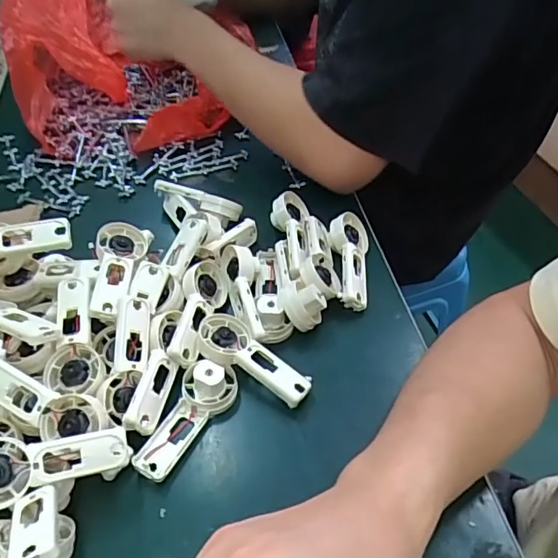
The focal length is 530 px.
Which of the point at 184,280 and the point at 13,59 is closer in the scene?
the point at 184,280

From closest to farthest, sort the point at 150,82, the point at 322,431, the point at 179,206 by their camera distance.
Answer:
the point at 322,431 < the point at 179,206 < the point at 150,82

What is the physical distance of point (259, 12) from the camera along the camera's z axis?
30.46 inches

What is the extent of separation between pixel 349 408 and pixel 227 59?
1.134 ft

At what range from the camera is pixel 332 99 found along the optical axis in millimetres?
458

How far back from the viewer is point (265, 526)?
210mm

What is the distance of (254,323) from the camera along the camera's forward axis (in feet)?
1.343

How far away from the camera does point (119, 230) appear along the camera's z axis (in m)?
0.437

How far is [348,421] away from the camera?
0.376 m

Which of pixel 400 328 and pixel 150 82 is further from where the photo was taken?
pixel 150 82

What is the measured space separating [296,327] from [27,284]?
21.4 cm

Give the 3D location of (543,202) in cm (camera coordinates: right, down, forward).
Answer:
(70.3, -20.3, 140.3)

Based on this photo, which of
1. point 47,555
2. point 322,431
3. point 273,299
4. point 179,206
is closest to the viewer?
point 47,555

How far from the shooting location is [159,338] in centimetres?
39.0

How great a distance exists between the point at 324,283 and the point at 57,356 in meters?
0.208

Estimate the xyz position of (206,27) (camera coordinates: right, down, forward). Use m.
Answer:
(-0.073, -0.254, 0.533)

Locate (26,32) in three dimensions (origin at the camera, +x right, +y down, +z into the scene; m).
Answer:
(-0.269, -0.262, 0.563)

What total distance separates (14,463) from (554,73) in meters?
0.642

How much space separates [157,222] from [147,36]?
0.650ft

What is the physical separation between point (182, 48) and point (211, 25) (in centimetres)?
3.7

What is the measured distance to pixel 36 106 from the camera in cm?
59.5

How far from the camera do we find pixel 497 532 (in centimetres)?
32.7

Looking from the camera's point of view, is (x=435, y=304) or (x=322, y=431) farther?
(x=435, y=304)
